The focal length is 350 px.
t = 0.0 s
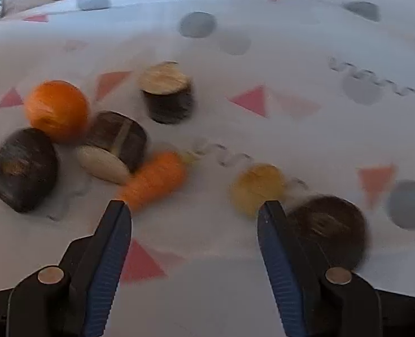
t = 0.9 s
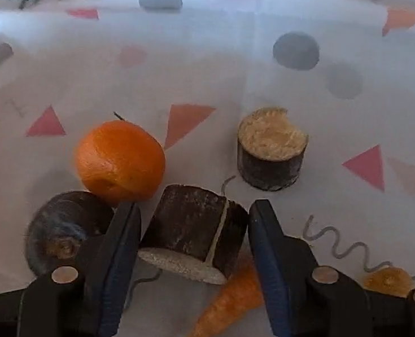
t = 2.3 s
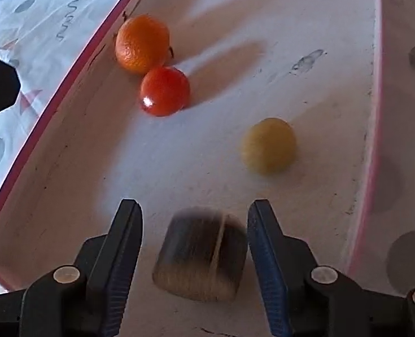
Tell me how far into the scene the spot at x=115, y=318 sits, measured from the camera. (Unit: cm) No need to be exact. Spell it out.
eight centimetres
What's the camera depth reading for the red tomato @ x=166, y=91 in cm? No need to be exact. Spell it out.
nineteen centimetres
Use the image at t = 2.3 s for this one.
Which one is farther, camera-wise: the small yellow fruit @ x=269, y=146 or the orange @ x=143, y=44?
the orange
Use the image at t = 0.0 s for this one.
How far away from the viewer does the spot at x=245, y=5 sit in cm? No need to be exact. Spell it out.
twenty-five centimetres
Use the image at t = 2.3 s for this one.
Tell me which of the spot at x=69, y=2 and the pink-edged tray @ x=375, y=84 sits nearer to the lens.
the pink-edged tray @ x=375, y=84
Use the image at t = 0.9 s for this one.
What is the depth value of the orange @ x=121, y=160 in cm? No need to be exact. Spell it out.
fourteen centimetres
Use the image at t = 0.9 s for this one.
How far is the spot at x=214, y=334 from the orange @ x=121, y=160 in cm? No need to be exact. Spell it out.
eight centimetres
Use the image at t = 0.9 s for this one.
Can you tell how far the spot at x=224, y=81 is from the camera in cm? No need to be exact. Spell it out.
twenty centimetres
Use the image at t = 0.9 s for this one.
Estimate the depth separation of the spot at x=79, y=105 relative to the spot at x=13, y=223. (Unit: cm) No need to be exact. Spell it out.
four centimetres
